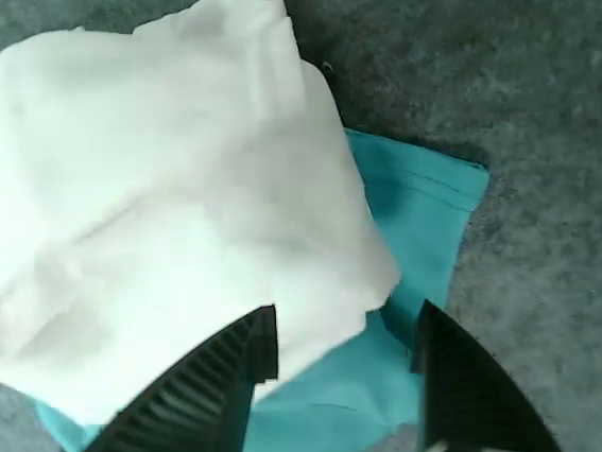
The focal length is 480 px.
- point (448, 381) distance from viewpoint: 0.097 m.
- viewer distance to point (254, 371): 0.120 m.
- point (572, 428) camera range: 0.256 m.
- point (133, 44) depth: 0.199 m.
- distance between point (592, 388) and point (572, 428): 0.026 m.
